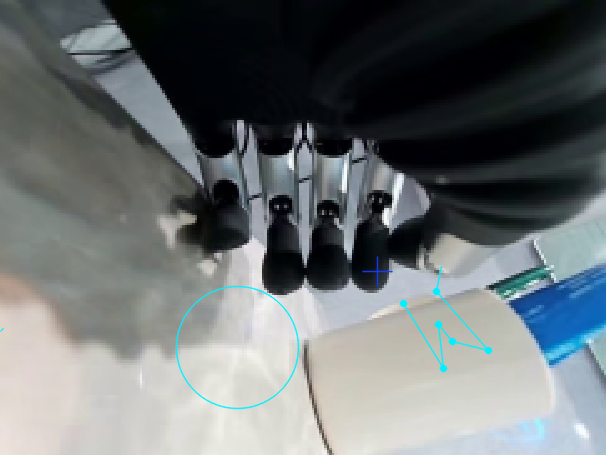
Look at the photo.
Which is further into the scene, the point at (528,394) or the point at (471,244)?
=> The point at (528,394) is farther.
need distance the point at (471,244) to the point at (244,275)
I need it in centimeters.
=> The distance is about 11.1 cm.
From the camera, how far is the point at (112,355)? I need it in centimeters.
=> It's 7.1 cm away.
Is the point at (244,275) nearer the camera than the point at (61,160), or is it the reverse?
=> The point at (61,160) is the nearer one.
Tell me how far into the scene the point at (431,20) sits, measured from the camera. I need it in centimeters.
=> Somewhere near 4.3 cm.
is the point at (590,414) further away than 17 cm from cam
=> Yes
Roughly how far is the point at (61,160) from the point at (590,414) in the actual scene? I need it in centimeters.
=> It's about 56.1 cm.
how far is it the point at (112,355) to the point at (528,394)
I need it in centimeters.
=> It's about 20.8 cm.
